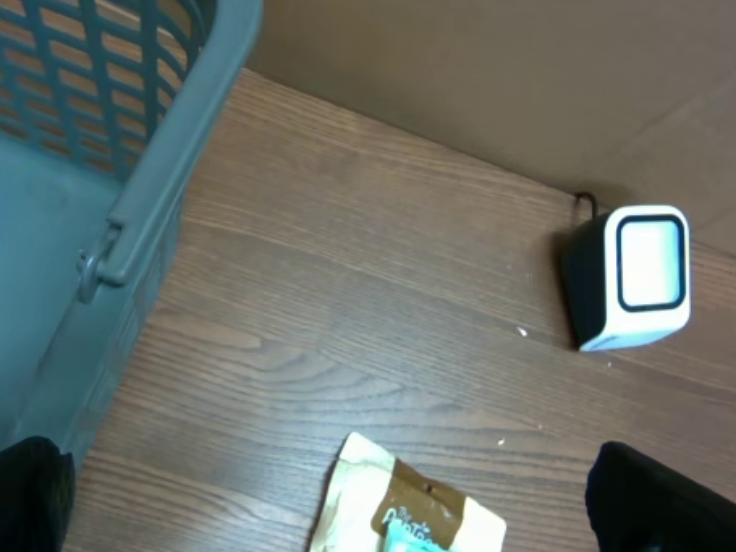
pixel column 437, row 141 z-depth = 22.2 in.
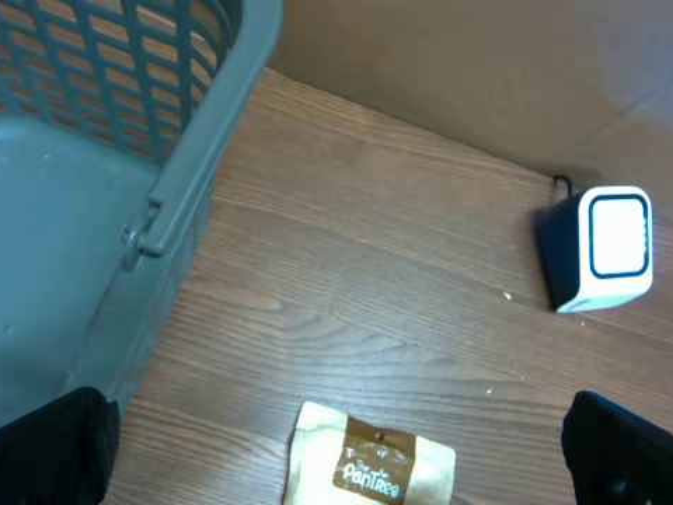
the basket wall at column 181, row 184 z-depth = 6.7 in.
